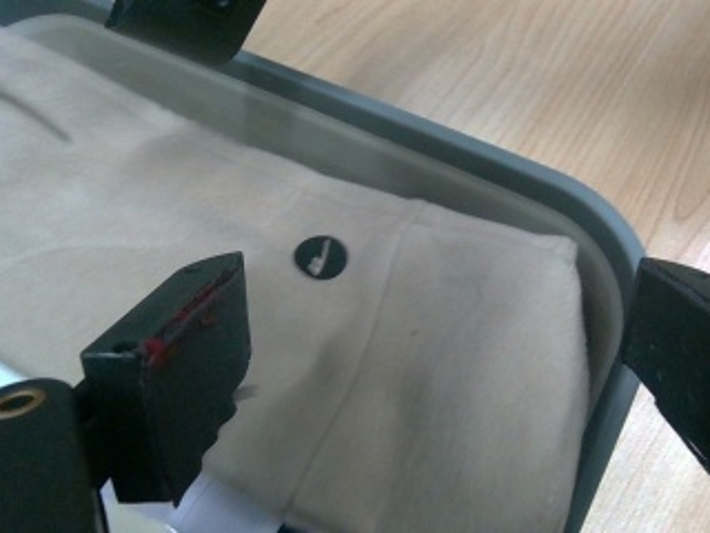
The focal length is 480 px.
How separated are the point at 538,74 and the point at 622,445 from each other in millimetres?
182

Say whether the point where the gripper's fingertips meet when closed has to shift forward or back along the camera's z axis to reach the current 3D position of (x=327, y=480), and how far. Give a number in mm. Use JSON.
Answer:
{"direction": "back", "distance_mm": 17}

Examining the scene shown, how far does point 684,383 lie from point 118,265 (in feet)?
0.381

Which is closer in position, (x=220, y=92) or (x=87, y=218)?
(x=87, y=218)

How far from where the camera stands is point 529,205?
135 millimetres

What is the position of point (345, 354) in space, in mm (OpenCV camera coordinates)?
(-2, 19, 107)

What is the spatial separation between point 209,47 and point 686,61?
24.5 centimetres

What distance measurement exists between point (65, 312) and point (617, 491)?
17.9 cm

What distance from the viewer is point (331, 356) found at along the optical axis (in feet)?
0.349

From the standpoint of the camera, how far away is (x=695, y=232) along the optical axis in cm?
19.7

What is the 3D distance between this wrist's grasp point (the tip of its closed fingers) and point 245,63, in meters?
0.102

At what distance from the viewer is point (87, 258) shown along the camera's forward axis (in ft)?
0.366

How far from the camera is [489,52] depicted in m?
0.254

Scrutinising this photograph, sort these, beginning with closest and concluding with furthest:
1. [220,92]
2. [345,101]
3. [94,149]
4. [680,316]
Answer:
1. [680,316]
2. [94,149]
3. [345,101]
4. [220,92]

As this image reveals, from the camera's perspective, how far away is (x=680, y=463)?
164mm

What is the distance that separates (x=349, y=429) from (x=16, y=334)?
7.1 cm

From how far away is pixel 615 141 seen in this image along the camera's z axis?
22.1 cm

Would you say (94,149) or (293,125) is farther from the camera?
(293,125)

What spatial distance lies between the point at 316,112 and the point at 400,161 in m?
0.032

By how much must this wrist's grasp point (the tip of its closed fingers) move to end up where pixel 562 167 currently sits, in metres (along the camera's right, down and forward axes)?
(0.079, -0.053, 0.109)

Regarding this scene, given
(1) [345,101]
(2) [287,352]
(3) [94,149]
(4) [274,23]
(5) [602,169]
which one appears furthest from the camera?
(4) [274,23]

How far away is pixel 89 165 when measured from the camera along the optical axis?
12.5 centimetres

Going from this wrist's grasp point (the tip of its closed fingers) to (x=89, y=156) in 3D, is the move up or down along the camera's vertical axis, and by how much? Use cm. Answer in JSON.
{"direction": "up", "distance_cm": 3.4}

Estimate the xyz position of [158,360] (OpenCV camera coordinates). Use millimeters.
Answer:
(-24, 12, 62)

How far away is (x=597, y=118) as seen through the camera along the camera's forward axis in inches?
8.96

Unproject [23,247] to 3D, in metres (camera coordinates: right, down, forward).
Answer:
(-0.073, -0.004, 0.111)

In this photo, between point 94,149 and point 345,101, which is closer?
point 94,149
